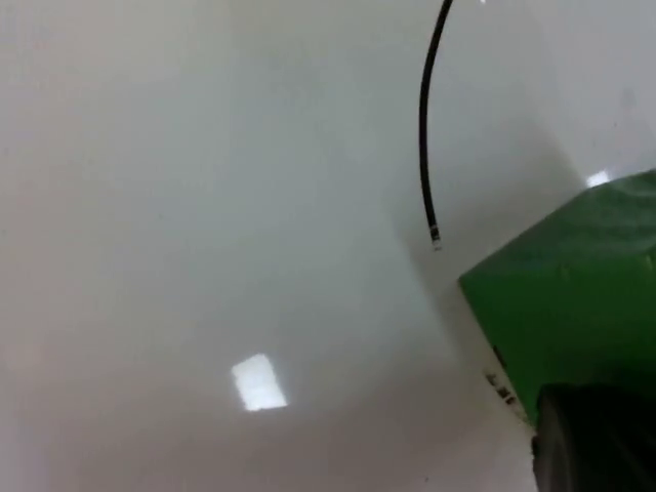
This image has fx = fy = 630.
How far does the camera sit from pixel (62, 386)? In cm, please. 11.2 cm
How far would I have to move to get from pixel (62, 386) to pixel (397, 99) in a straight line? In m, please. 0.093 m
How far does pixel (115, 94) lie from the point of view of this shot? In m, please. 0.122 m
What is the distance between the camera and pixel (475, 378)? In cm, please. 14.4 cm
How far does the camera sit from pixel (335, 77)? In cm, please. 14.1 cm
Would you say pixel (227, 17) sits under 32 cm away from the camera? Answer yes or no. Yes
